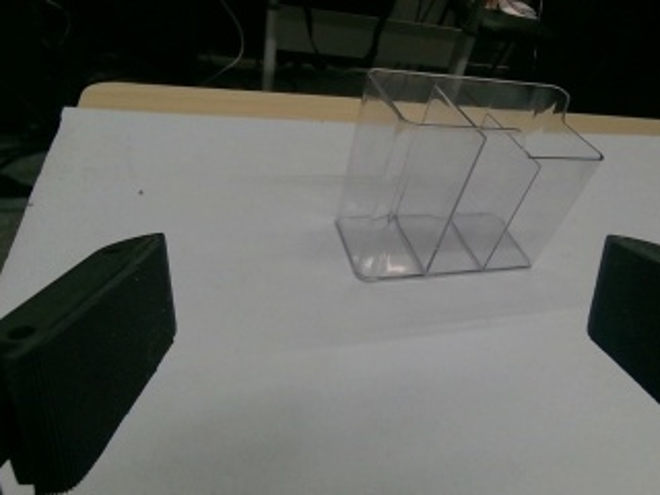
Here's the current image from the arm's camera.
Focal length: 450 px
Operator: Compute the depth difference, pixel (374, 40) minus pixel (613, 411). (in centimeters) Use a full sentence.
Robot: How much farther pixel (374, 40) is than pixel (613, 411) from the camera: 109.8 centimeters.
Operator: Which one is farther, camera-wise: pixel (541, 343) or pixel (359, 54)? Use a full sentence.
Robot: Given pixel (541, 343) and pixel (359, 54), the farther one from the lens is pixel (359, 54).
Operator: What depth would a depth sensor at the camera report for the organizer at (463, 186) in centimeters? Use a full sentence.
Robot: The range from the camera to the organizer at (463, 186) is 22.9 centimeters.
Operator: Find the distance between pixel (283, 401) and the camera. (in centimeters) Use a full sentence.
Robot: From the viewpoint of this photo, pixel (283, 401) is 20.0 centimeters away.
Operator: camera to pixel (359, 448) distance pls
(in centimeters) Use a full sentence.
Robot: From the viewpoint of this photo, pixel (359, 448) is 18.8 centimeters away.
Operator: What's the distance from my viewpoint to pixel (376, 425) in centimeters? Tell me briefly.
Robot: The camera's distance to pixel (376, 425) comes out to 19.7 centimeters.
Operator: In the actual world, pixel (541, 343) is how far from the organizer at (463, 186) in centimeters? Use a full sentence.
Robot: The direct distance between pixel (541, 343) and the organizer at (463, 186) works out to 10.1 centimeters.
